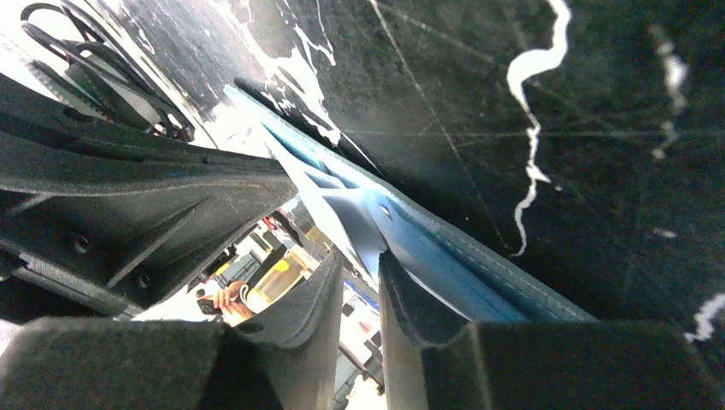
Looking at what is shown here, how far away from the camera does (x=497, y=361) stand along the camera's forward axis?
3.3cm

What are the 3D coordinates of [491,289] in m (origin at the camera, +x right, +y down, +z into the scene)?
(0.029, 0.018, 0.084)

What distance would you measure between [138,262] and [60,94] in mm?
253

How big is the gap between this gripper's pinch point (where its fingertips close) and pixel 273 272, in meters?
0.897

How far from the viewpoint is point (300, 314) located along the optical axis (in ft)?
0.273

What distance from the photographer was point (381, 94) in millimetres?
67

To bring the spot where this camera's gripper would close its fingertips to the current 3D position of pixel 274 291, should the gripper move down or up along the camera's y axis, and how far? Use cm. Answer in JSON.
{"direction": "down", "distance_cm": 20.4}

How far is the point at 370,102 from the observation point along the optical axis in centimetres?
7.2

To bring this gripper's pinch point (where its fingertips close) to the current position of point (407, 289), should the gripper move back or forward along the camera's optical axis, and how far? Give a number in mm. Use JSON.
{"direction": "back", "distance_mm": 50}

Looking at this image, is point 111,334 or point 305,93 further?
point 305,93

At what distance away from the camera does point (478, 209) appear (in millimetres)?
72

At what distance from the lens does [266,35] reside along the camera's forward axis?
0.084 meters

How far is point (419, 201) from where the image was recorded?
92 millimetres

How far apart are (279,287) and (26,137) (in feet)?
3.046

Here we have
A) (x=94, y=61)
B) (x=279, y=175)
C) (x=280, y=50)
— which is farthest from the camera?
(x=94, y=61)

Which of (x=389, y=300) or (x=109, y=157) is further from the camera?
(x=109, y=157)

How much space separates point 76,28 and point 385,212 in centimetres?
39.1

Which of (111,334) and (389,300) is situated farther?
(389,300)

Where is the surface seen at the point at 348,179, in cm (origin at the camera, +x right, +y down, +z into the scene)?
(-0.4, -0.9, 10.9)

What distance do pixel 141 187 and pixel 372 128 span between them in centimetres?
8.6

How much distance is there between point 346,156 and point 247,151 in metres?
0.169

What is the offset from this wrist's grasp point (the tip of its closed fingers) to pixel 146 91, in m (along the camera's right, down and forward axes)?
(-0.187, -0.121, 0.171)

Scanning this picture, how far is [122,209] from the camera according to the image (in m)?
0.130

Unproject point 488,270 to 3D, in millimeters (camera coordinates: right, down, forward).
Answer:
(27, 13, 81)

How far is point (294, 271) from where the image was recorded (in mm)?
1019

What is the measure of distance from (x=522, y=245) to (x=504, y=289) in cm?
1.4

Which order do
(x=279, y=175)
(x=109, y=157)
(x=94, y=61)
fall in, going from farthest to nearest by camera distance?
1. (x=94, y=61)
2. (x=279, y=175)
3. (x=109, y=157)
